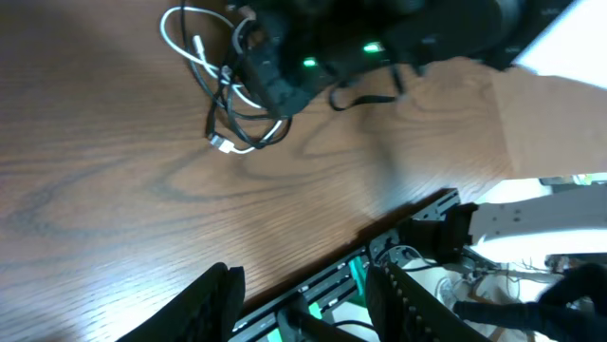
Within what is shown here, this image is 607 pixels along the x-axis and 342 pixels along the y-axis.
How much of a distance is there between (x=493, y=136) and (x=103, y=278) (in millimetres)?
903

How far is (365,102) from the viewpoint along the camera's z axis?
0.536 meters

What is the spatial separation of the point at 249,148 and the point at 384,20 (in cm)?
25.6

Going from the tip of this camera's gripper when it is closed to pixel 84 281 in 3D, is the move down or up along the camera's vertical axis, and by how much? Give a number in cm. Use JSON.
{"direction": "down", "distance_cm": 6.8}

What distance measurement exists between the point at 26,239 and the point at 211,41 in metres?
0.279

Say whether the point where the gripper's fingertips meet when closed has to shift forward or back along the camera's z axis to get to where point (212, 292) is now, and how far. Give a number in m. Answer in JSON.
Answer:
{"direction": "back", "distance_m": 0.017}

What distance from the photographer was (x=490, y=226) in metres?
0.377

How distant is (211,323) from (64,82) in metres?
0.318

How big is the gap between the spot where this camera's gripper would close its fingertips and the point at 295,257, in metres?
0.336

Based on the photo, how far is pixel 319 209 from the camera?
1.485 ft

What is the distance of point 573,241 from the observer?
0.991 feet

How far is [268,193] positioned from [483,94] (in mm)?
701

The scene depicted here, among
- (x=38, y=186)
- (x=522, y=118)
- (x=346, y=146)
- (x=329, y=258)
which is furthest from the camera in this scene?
(x=522, y=118)

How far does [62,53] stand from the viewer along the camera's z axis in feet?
0.951

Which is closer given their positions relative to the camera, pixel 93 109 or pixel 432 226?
pixel 93 109

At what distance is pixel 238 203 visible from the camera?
0.380m

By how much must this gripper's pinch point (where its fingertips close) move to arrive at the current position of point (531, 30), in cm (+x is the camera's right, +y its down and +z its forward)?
(10.8, -10.0, 4.9)

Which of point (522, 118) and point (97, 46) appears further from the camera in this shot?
point (522, 118)

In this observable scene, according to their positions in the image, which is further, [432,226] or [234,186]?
[432,226]

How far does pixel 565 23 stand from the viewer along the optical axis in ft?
0.450

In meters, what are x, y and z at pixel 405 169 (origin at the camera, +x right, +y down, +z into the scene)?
(0.189, -0.004, 0.582)

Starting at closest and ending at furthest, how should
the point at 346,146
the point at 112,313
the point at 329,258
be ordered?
the point at 112,313, the point at 329,258, the point at 346,146

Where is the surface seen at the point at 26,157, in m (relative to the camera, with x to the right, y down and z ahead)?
(-0.245, -0.013, 0.267)

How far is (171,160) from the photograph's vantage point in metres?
0.339

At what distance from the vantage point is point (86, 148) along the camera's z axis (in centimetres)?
29.4

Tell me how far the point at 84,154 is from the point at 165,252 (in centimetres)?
12.4

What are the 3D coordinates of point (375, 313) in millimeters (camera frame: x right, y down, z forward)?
(22, 44, 97)
